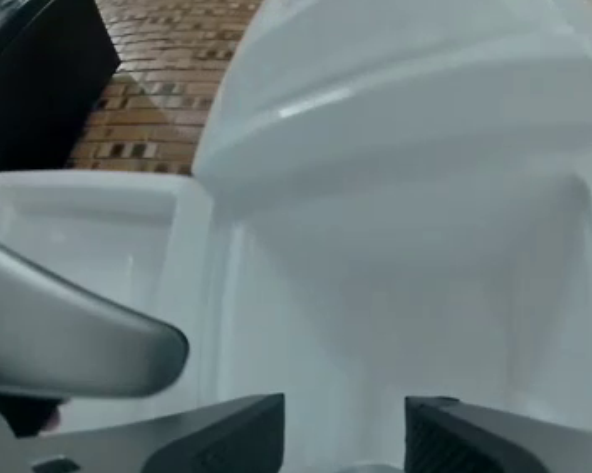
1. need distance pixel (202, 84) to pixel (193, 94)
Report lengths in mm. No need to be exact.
approximately 48 mm
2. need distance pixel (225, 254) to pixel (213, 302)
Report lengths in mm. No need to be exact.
approximately 40 mm
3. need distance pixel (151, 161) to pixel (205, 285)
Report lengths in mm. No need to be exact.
approximately 627 mm
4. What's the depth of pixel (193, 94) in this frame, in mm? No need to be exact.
approximately 743 mm
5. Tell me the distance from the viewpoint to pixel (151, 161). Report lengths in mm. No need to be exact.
approximately 670 mm
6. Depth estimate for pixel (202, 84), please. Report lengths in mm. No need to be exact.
approximately 757 mm
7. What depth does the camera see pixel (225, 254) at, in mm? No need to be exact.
approximately 205 mm
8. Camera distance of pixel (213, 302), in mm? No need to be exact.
approximately 196 mm
